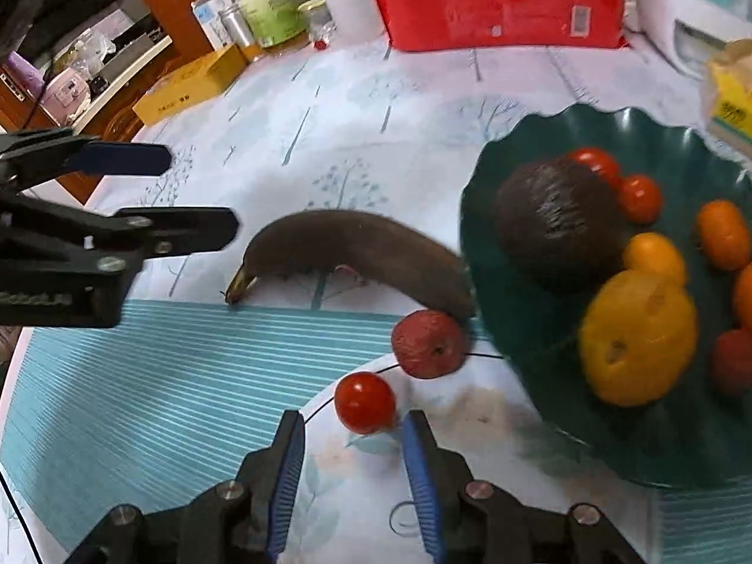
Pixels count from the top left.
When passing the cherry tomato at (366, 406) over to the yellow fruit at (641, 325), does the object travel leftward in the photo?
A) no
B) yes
A
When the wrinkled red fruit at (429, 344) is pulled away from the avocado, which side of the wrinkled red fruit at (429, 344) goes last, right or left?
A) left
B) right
B
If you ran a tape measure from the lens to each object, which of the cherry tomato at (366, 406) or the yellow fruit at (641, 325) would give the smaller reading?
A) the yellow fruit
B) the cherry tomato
A
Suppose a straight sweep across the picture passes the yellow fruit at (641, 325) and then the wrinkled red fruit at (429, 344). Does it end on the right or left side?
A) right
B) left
B
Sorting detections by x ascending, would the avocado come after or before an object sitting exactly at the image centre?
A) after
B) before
A
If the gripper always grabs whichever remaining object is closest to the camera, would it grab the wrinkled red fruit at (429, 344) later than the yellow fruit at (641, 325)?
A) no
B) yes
B
